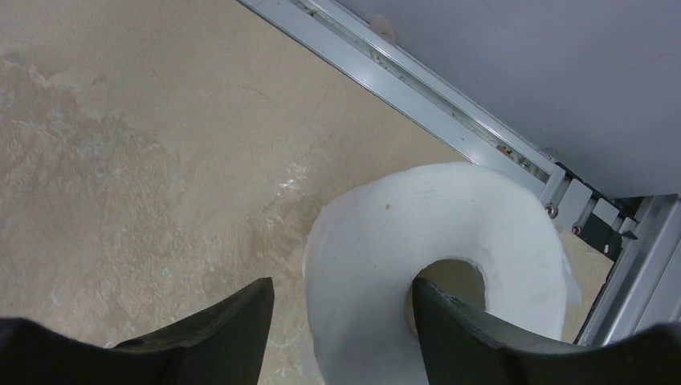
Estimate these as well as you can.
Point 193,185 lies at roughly 22.1 cm from the camera.
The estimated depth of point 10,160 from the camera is 20.5 cm.
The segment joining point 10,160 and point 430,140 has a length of 26.4 cm.
